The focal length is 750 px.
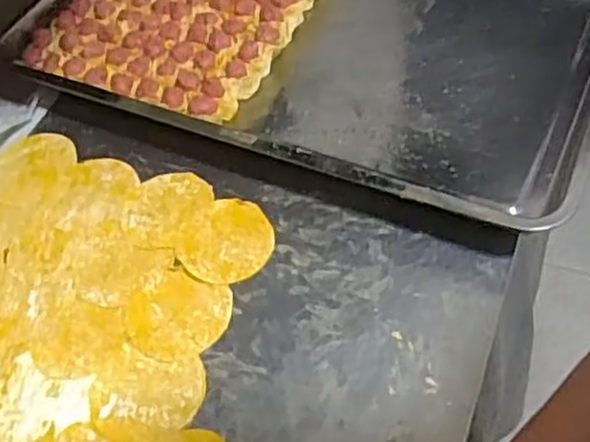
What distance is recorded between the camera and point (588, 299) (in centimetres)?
142.6

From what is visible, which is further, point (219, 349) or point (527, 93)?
point (527, 93)

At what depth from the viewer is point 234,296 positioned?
0.622 m

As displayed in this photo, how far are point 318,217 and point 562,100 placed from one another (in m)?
0.250

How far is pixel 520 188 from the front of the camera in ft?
2.098

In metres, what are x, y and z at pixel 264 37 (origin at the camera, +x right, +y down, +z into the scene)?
(-0.031, -0.186, 0.755)

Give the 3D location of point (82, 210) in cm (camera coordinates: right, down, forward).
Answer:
(-19.1, -1.0, 69.3)

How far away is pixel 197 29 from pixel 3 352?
14.06 inches

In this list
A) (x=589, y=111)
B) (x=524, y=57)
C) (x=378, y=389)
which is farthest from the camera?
(x=524, y=57)

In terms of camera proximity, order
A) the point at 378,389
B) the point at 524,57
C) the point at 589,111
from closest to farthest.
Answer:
the point at 378,389
the point at 589,111
the point at 524,57

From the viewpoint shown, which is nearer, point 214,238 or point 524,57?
point 214,238

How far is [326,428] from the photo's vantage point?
552mm

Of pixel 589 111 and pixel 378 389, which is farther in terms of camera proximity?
pixel 589 111

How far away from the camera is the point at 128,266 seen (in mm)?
652

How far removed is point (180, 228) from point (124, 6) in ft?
0.956

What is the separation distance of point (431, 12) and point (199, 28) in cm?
24.4

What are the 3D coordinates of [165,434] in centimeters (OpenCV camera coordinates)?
(-9.3, 15.3, 56.6)

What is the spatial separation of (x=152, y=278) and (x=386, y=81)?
0.288 m

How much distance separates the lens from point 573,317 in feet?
4.623

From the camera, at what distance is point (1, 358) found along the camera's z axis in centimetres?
61.6

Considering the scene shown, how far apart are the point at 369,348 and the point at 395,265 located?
2.93 inches

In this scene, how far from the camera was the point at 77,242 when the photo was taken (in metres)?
0.673

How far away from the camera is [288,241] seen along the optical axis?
644mm
